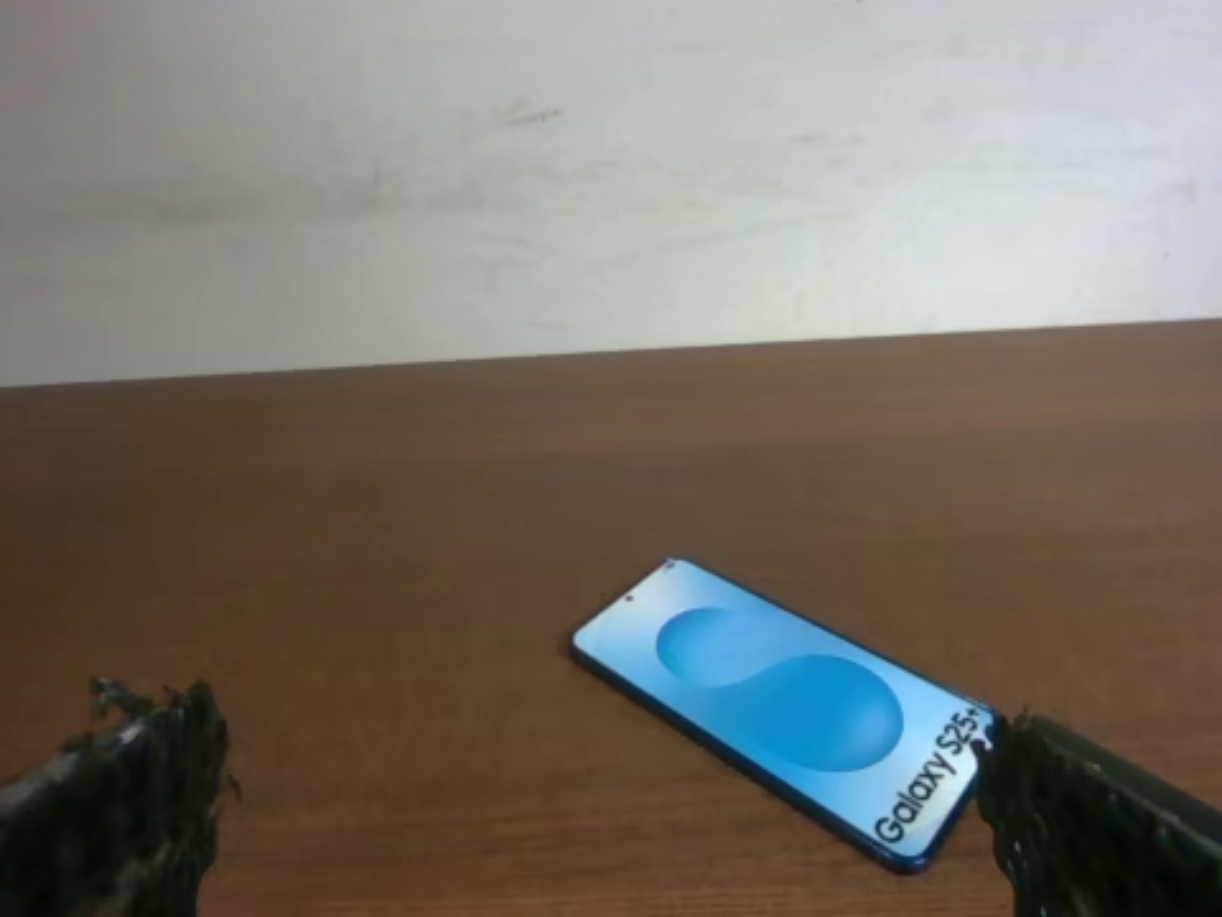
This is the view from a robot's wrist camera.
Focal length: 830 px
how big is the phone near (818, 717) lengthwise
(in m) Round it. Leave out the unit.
0.16
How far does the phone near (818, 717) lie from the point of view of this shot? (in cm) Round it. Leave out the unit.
31
